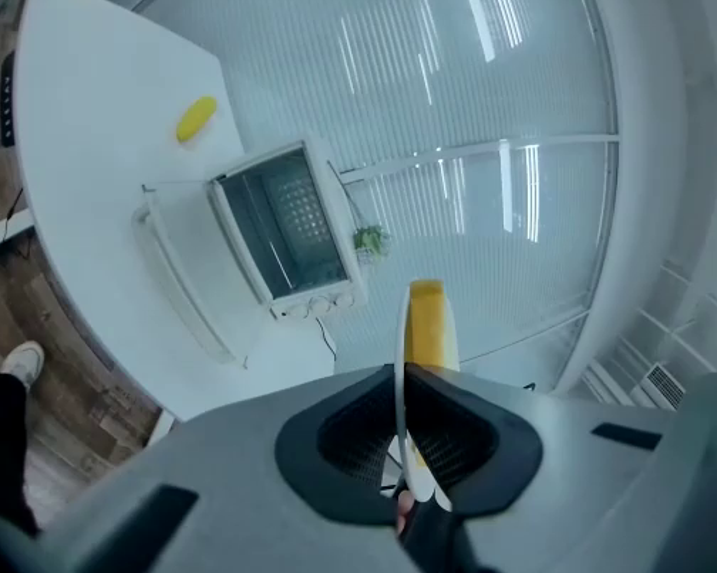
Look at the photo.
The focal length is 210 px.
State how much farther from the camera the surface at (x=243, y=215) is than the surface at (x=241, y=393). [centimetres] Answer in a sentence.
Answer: The difference in camera distance, the surface at (x=243, y=215) minus the surface at (x=241, y=393), is 8.2 centimeters.
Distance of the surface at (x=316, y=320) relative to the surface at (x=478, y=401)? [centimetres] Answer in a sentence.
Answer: The surface at (x=478, y=401) and the surface at (x=316, y=320) are 86.4 centimeters apart.
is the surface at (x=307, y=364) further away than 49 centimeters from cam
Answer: yep
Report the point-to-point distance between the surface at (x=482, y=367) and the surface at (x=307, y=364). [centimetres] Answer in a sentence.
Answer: Measured point to point, the surface at (x=482, y=367) and the surface at (x=307, y=364) are 110.5 centimeters apart.
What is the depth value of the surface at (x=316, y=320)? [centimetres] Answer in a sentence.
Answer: From where the picture was taken, the surface at (x=316, y=320) is about 89.6 centimeters away.
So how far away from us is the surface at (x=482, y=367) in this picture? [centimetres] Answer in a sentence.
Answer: Seen from the camera, the surface at (x=482, y=367) lies at a depth of 120.9 centimeters.
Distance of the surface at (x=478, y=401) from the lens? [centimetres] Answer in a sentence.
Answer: Measured from the camera, the surface at (x=478, y=401) is 6.5 centimeters away.
